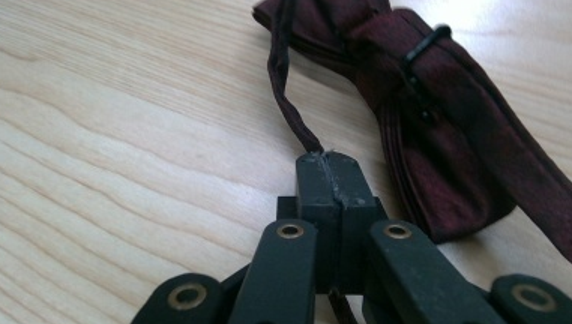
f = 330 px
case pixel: Not in the image.
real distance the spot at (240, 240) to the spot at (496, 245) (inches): 3.3
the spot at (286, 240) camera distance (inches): 2.6
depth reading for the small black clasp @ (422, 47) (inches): 3.5
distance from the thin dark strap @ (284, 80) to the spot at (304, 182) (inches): 2.4
